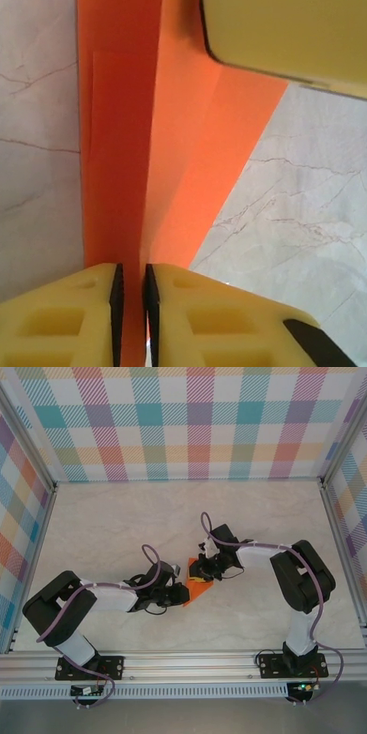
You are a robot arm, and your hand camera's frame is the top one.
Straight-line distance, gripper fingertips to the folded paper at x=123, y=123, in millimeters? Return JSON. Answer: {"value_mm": 40}
